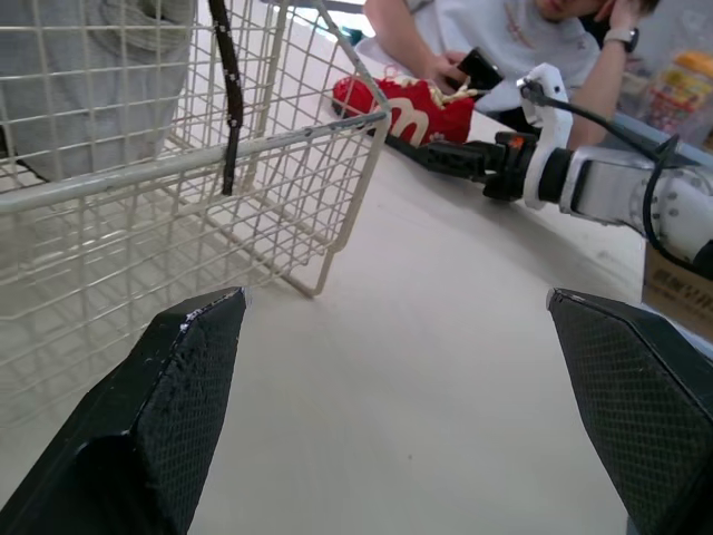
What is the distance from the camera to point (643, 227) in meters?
0.337

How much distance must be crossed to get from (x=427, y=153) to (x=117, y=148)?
0.958ft

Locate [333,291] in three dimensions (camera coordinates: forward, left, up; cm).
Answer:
(25.8, 1.6, -1.5)

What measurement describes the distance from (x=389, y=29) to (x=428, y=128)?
602mm

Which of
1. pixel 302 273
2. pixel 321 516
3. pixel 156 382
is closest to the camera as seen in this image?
pixel 156 382

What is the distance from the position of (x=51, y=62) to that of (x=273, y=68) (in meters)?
0.093

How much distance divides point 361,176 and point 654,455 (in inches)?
6.50

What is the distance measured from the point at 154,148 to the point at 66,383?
11.0 centimetres

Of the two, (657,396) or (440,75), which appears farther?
(440,75)

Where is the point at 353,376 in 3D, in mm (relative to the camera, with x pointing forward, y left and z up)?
(215, 3, -54)

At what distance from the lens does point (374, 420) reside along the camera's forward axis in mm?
199

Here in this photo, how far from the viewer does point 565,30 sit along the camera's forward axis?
37.05 inches

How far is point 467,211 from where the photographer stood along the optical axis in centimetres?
39.5

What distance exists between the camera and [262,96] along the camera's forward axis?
0.758ft

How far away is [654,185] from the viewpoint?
1.056ft

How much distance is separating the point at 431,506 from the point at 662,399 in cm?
13.7

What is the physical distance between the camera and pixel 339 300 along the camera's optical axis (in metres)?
0.253

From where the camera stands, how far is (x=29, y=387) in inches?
6.28

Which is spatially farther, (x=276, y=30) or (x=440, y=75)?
(x=440, y=75)

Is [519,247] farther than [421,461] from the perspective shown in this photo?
Yes

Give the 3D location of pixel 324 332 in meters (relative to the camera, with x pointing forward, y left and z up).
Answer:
(0.231, 0.019, -0.035)

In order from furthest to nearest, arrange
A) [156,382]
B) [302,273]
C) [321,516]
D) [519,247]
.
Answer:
[519,247] > [302,273] > [321,516] > [156,382]

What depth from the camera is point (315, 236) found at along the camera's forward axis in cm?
23.6
